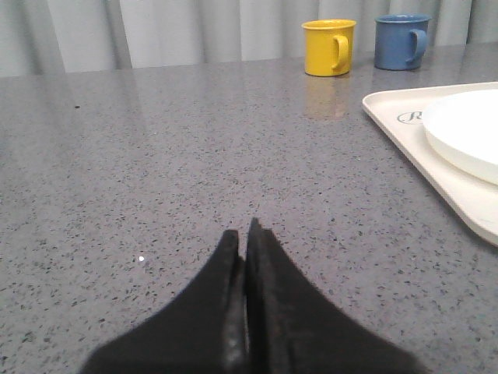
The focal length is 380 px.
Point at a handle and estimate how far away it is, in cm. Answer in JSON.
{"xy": [421, 38], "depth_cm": 52.0}
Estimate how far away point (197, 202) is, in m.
0.276
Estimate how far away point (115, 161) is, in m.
0.348
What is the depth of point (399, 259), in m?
0.209
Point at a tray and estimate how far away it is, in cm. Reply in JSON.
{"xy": [397, 111], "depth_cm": 40.8}
